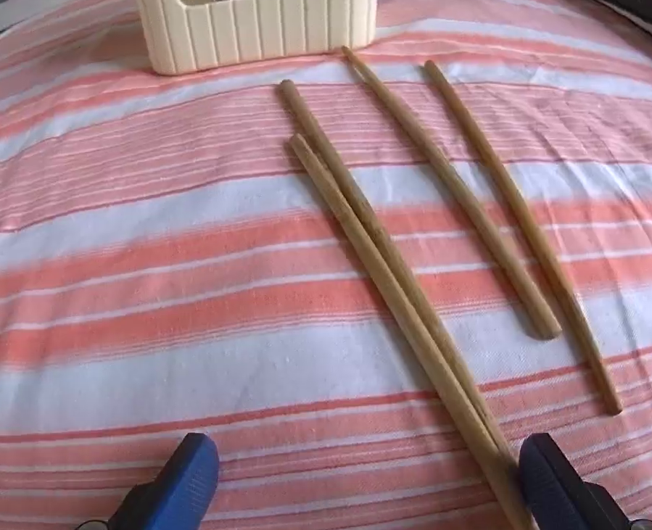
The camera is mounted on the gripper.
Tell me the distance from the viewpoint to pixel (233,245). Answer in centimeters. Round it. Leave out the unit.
17

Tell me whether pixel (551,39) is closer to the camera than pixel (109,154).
No.

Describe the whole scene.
Four thin wooden sticks lie on a wrinkled cloth with red, pink and white stripes. Part of a cream-coloured ribbed container shows at the top edge. Two blue and black gripper fingers reach in from the bottom.

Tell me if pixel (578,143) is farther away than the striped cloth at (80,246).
Yes.

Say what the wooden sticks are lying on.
The wooden sticks are lying on a striped cloth.

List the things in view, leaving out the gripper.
Four wooden sticks, a cream ribbed container, a striped cloth

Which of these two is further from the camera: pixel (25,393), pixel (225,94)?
pixel (225,94)

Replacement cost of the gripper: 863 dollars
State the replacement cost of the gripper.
863 dollars

